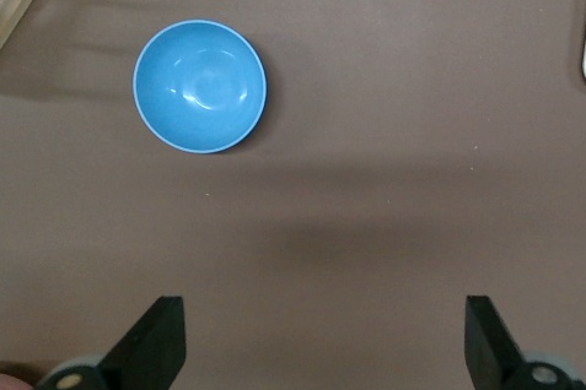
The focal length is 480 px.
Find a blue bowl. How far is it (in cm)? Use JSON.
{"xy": [198, 72], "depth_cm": 51.3}
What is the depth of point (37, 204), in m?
0.545
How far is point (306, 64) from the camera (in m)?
0.529
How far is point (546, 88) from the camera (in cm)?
53.3
